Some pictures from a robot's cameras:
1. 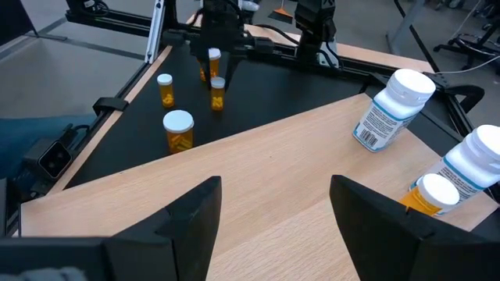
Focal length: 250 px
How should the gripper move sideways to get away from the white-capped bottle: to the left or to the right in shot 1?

left

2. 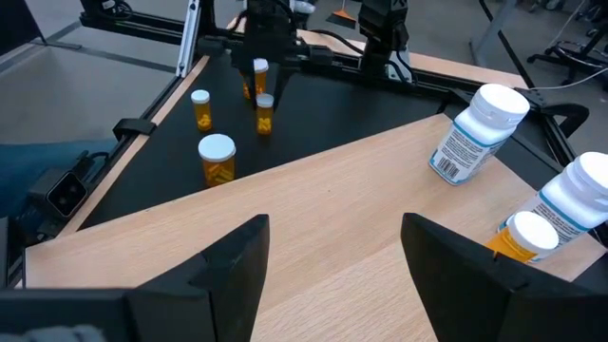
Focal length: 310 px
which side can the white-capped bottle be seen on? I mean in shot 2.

right

